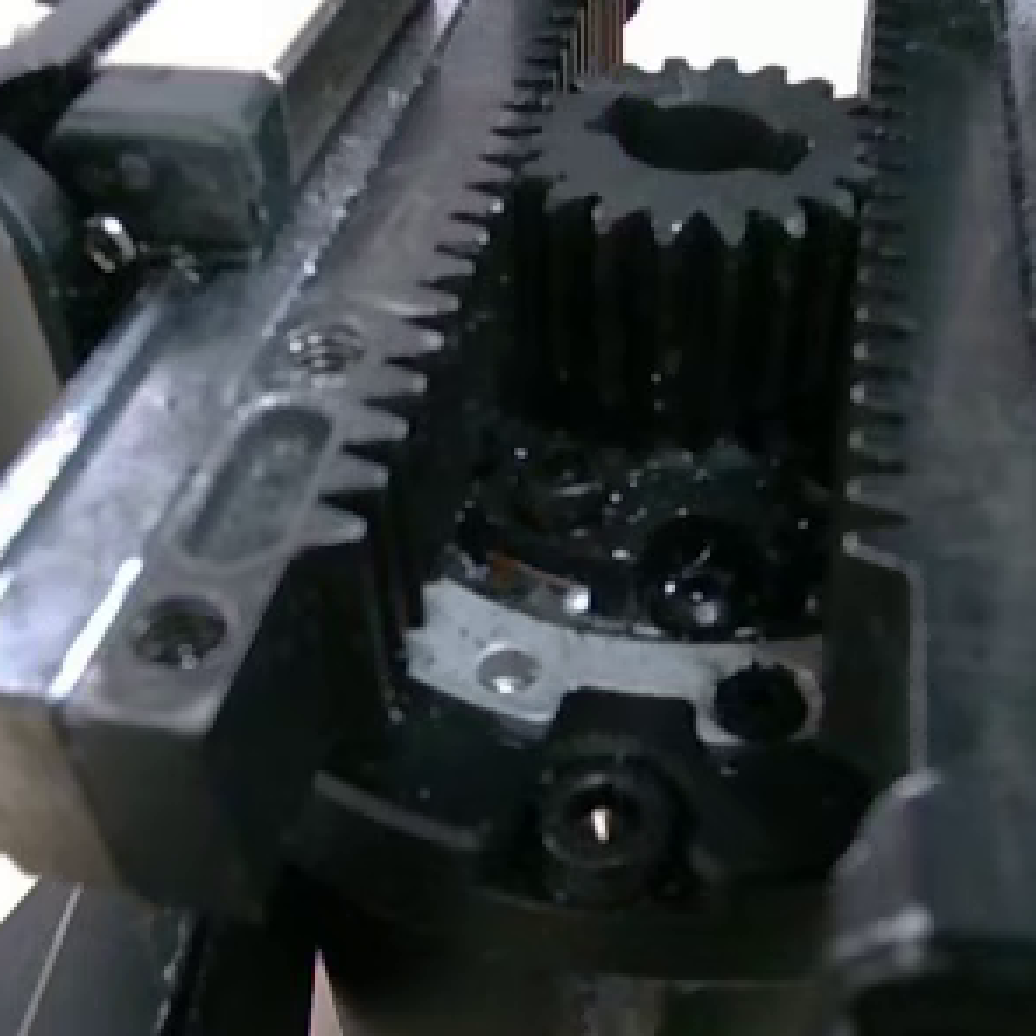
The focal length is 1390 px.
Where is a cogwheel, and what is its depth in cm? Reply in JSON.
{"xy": [687, 204], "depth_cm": 6.1}
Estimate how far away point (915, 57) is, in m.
0.063
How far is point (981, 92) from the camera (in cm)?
6.1
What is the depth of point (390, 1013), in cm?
7.1
